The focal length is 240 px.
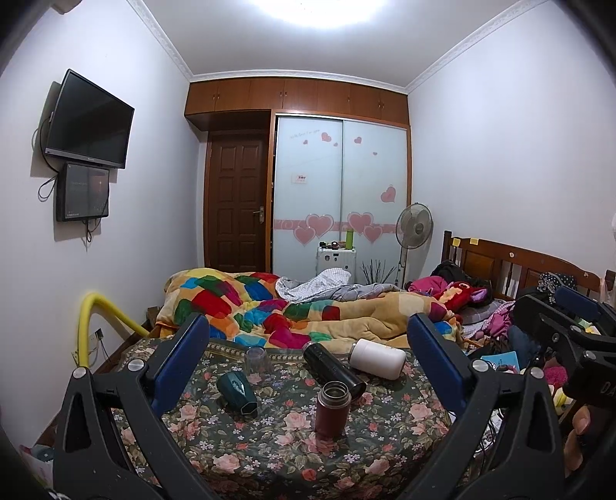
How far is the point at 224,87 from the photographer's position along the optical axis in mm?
2022

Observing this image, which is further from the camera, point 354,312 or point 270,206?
point 270,206

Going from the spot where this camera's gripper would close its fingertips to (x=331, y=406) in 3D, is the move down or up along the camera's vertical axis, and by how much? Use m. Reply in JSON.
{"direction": "down", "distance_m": 0.228}

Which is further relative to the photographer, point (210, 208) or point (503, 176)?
point (210, 208)

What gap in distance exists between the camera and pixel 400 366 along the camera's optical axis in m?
0.48

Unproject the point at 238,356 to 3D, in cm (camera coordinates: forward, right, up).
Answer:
(68.3, -22.5, -34.9)

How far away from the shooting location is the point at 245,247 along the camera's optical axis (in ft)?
9.67

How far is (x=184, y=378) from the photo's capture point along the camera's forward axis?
8.3 cm

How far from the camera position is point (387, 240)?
2.46 meters

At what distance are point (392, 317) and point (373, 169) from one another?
1.86m

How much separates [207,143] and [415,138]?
2.54 metres

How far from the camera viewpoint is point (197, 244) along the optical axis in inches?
113.11

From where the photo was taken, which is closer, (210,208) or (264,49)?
(264,49)

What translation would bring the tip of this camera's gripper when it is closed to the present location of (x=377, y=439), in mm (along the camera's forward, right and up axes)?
(201, 132, -334)

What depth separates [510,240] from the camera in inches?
41.07

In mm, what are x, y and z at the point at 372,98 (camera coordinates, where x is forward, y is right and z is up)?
(2194, 714, 1665)

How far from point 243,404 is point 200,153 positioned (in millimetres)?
3067

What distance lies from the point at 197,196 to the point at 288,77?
72.08 inches

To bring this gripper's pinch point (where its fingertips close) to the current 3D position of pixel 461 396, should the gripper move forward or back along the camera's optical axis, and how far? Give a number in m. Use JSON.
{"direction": "back", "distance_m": 0.069}

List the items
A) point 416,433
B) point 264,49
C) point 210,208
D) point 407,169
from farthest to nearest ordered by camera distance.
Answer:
point 210,208 → point 407,169 → point 264,49 → point 416,433

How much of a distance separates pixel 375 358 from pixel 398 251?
214.8cm

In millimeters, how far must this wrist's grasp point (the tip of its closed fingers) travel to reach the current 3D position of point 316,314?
937

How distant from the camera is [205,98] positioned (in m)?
2.02

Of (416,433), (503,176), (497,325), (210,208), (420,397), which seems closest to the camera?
(416,433)

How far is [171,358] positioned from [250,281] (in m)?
1.24

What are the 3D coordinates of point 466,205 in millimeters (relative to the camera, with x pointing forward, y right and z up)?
(1488, 1193, 318)

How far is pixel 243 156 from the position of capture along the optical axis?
2.77m
